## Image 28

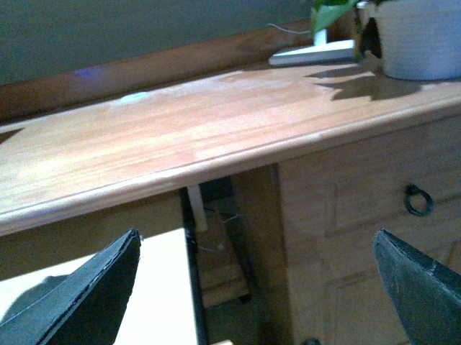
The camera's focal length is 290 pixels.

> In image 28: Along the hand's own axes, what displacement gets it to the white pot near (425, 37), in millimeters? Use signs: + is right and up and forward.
259, 40, 361
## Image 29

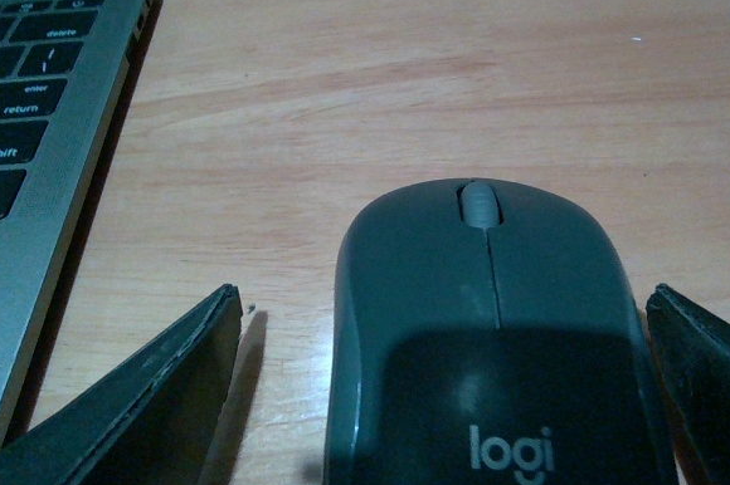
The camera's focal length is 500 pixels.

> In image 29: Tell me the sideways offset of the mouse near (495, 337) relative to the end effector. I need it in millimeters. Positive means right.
8
